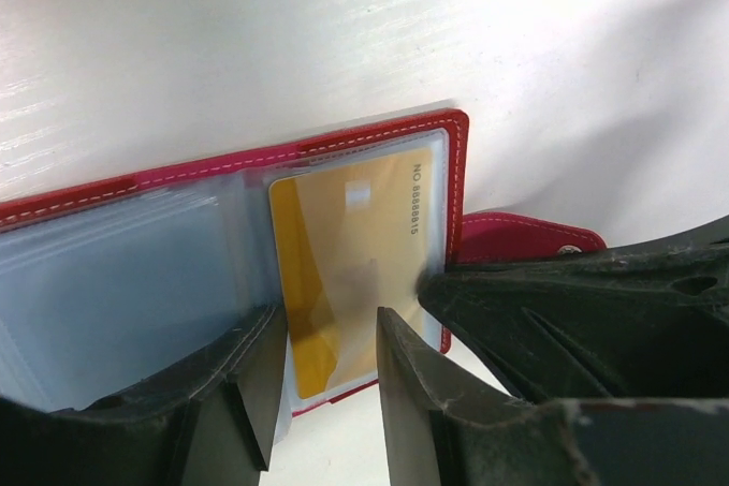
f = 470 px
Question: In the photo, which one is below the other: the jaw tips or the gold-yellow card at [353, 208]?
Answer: the jaw tips

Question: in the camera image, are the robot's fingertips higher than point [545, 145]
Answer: no

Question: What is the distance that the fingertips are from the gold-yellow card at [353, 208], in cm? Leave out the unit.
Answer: 3.5

